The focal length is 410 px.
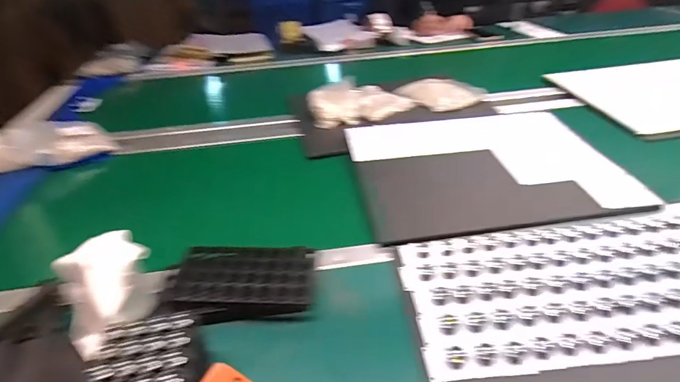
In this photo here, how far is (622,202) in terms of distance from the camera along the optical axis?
0.669 meters

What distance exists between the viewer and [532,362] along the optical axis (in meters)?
0.464

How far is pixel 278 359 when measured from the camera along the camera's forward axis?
474 mm

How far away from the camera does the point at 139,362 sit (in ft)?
1.330

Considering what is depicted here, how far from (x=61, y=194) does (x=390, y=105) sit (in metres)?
0.776

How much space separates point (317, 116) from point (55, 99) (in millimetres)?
837

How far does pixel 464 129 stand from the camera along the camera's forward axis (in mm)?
912

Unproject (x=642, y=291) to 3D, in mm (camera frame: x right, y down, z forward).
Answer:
(393, 130, 527)

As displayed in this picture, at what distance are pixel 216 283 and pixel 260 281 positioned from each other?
0.193 feet

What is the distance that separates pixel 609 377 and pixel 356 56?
4.122ft

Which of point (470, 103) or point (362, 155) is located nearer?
point (362, 155)

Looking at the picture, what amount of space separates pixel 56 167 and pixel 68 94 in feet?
1.583

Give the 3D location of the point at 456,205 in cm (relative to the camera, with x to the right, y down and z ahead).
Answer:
(22.2, 2.8, 77.7)

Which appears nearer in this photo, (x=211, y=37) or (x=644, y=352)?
(x=644, y=352)

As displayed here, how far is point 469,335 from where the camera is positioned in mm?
497

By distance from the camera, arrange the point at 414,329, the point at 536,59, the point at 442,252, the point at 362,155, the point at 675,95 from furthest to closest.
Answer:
the point at 536,59 > the point at 675,95 > the point at 362,155 > the point at 442,252 > the point at 414,329

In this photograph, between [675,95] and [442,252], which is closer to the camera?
[442,252]

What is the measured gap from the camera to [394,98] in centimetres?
103.0

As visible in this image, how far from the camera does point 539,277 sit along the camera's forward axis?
0.553m

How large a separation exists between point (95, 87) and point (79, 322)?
3.439 ft

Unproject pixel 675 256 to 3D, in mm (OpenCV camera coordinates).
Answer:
(475, 93, 574)

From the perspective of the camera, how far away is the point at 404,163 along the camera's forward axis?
79.7cm

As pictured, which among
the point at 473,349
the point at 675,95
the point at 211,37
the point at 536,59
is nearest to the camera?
the point at 473,349
